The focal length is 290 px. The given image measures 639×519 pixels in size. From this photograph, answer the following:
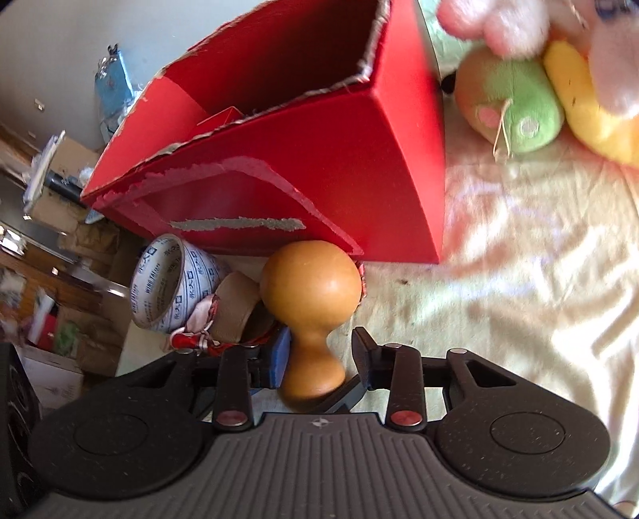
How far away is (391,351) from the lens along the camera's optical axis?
0.096m

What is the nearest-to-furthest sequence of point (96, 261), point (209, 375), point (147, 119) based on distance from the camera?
point (209, 375)
point (147, 119)
point (96, 261)

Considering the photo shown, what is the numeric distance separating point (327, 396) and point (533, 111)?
0.653ft

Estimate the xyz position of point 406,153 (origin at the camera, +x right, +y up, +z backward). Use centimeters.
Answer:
(3.0, 3.7, -9.9)

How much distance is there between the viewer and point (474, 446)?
4.4 cm

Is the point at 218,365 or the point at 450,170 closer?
the point at 218,365

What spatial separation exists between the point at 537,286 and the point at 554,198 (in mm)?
66

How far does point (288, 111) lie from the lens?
0.286ft

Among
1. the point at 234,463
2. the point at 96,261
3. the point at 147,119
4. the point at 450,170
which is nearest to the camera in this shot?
the point at 234,463

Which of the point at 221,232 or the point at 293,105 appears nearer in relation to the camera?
the point at 293,105

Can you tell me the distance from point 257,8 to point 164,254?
0.249m

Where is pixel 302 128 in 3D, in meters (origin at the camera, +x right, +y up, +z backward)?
(-0.006, 0.044, -0.094)

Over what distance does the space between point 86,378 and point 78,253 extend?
0.967m

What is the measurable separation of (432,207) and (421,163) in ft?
0.098

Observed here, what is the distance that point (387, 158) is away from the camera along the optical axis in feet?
0.324

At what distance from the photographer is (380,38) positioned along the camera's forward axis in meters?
0.080

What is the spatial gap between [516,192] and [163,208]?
0.810 feet

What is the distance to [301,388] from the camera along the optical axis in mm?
133

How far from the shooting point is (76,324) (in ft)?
4.979

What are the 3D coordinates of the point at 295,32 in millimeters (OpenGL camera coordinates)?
(-24, 213, -220)

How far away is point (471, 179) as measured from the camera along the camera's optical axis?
0.620 ft

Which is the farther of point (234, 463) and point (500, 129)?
point (500, 129)

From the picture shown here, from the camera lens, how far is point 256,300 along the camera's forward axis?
19.2cm
